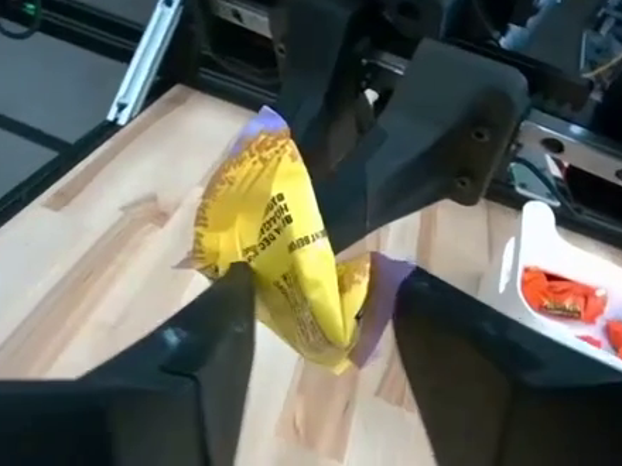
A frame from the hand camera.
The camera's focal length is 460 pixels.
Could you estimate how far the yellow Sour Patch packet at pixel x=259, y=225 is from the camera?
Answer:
approximately 10.2 cm
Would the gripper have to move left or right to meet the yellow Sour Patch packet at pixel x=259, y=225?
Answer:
left
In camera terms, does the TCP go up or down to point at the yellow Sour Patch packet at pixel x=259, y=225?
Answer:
up
